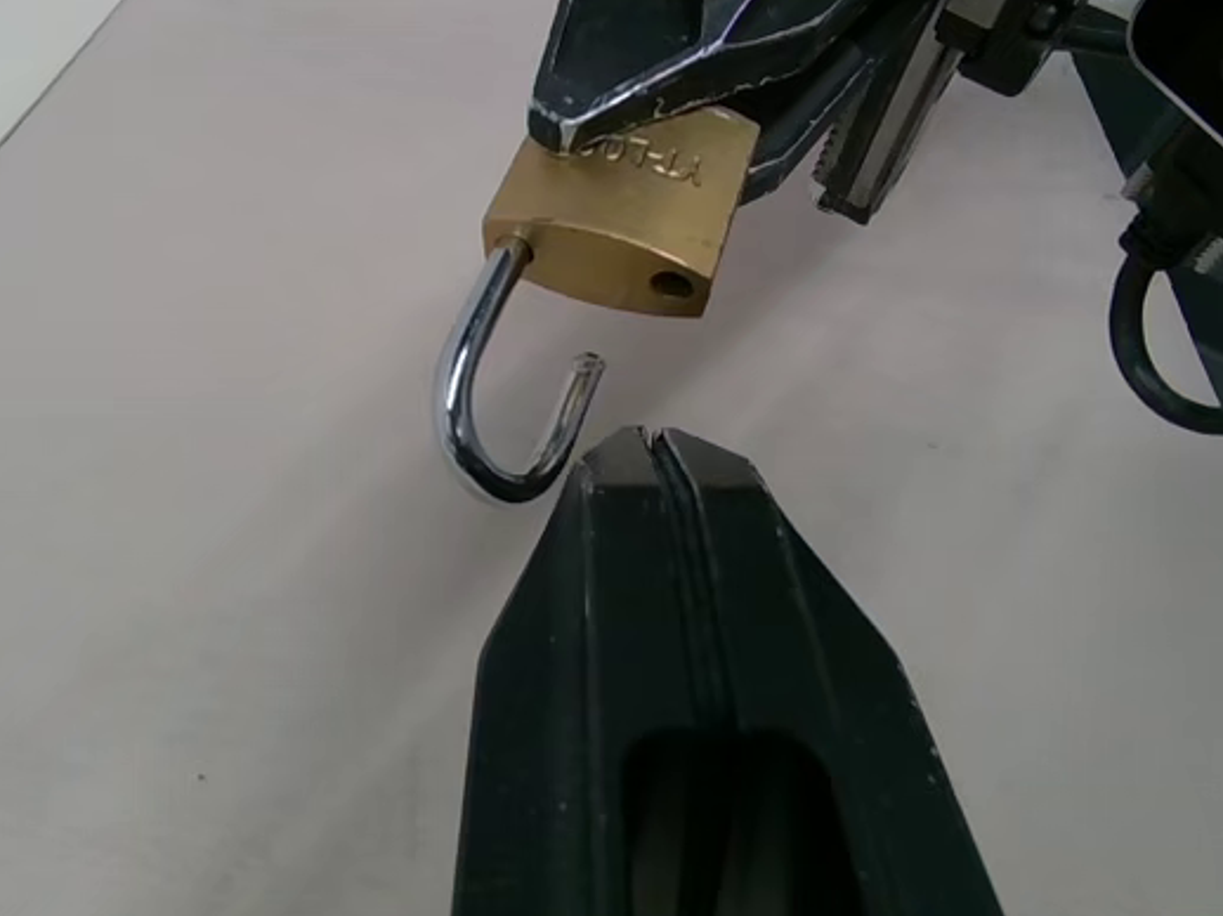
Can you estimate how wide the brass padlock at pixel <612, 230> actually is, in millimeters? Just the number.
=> 23
